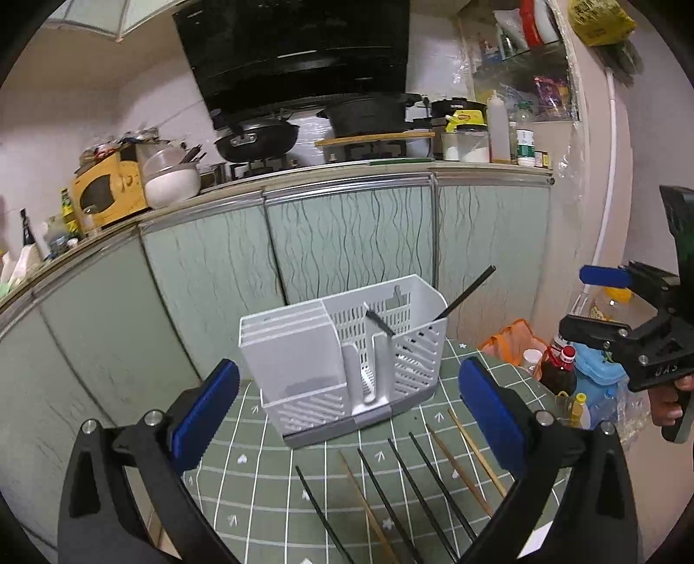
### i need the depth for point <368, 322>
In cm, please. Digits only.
35.2

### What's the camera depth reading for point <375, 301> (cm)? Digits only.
35.8

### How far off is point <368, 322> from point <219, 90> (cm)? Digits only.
115.4

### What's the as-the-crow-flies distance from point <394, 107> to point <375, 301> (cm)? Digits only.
75.3

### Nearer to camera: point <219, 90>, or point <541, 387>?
point <541, 387>

